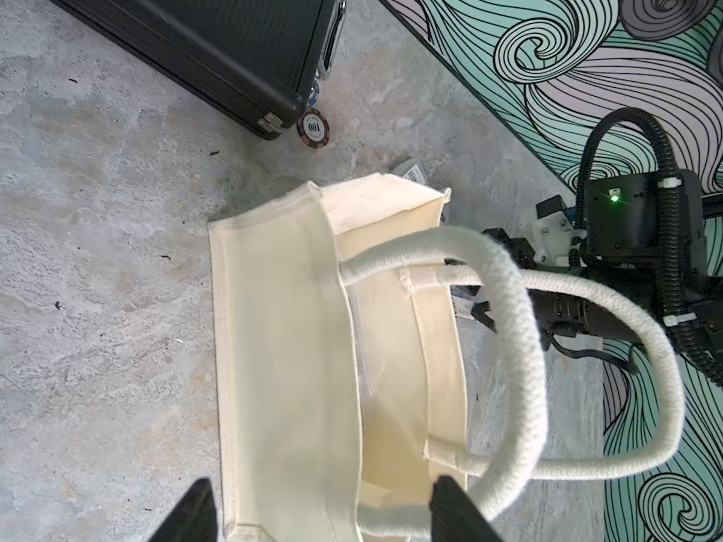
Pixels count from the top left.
[request] how far ahead of the gripper tips is the bag at <337, 338> along its axis
Round it.
[reply] 12cm
